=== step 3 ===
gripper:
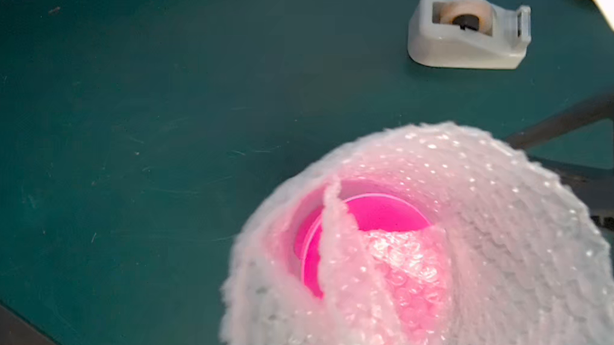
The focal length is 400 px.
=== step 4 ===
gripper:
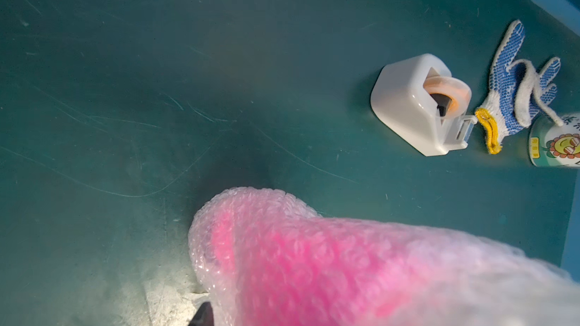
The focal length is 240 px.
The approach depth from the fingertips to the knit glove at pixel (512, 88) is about 0.274 metres.
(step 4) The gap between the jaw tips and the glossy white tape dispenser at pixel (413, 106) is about 0.210 metres.
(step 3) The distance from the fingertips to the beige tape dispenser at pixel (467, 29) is 0.342 metres.
